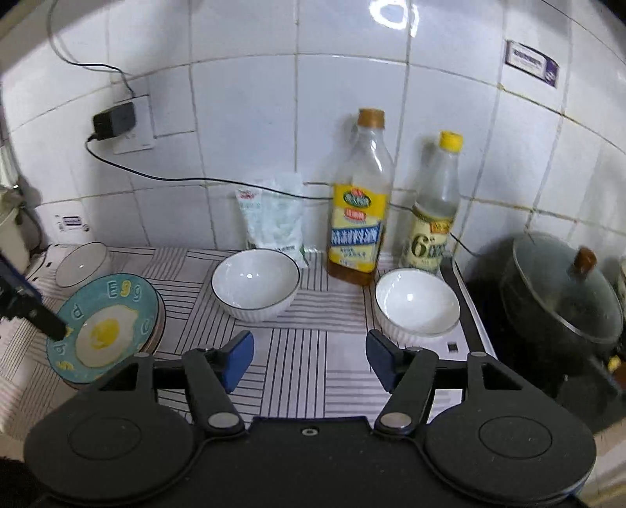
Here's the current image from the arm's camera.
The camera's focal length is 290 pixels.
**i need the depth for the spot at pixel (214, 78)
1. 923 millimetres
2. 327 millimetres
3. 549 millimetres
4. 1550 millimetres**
2

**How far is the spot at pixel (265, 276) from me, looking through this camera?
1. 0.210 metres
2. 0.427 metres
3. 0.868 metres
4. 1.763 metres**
2

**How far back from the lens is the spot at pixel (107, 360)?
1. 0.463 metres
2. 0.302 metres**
2

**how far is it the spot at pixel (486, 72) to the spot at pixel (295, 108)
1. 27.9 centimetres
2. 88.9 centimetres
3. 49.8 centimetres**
1

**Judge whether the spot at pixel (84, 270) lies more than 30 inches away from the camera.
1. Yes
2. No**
2

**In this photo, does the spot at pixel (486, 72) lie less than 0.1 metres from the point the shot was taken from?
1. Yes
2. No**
2

